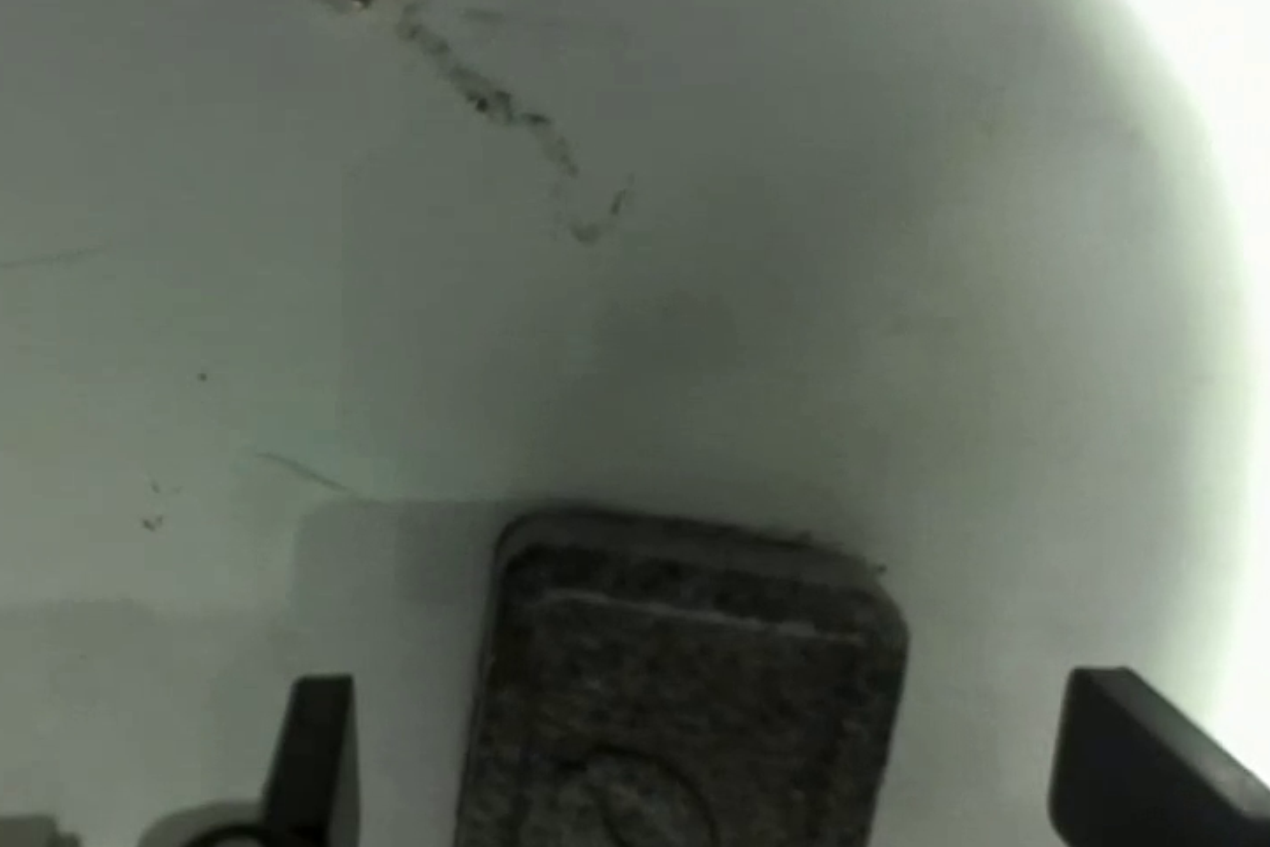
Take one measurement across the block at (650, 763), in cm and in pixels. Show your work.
Actual span: about 5.1 cm
Edge pixels: (467, 736), (876, 798)
Apparent span = sqrt((876 - 467)^2 + (798 - 736)^2) = 414 px
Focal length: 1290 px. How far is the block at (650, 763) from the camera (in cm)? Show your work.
Depth = focal length * actual span / apparent span = 1290 * 5.1 / 414 = 15.9 cm
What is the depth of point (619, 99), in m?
0.17
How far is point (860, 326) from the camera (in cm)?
17.4
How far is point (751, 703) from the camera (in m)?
0.16
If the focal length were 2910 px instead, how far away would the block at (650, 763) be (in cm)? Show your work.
Depth = focal length * actual span / apparent span = 2910 * 5.1 / 414 = 35.8 cm
